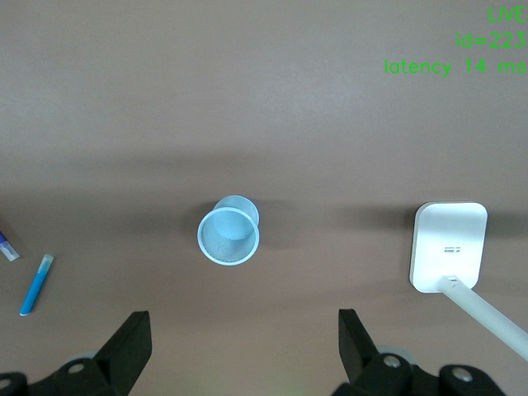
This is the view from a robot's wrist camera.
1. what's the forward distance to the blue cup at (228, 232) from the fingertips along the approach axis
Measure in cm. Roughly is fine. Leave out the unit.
39
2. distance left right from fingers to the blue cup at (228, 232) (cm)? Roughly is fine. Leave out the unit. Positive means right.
-5
